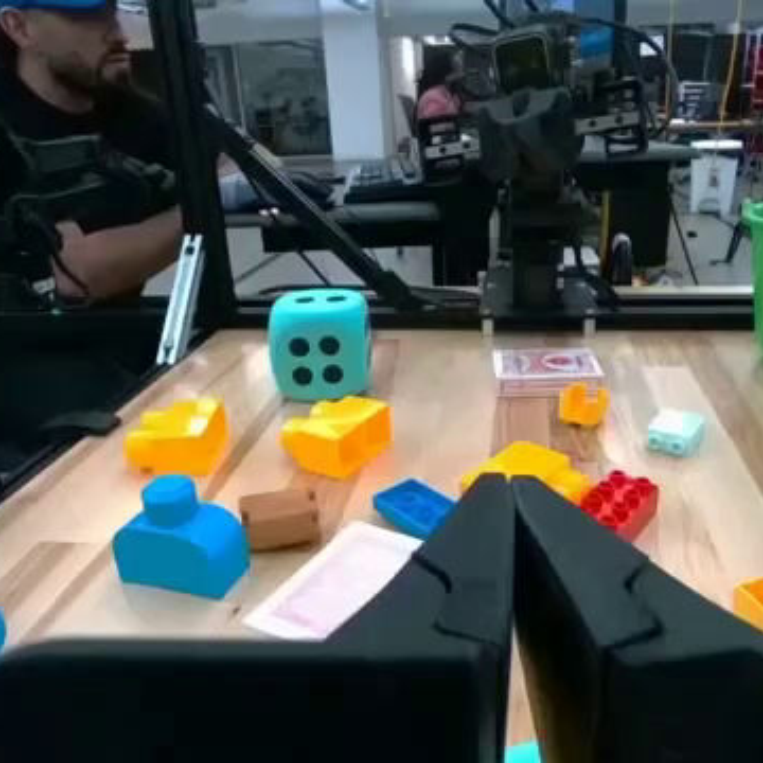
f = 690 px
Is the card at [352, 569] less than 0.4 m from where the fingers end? Yep
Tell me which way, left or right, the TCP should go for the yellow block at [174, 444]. Left
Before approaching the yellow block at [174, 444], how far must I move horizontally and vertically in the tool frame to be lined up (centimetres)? Left: 19.7 cm, down: 14.8 cm
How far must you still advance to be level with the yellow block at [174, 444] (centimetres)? 33.0 cm
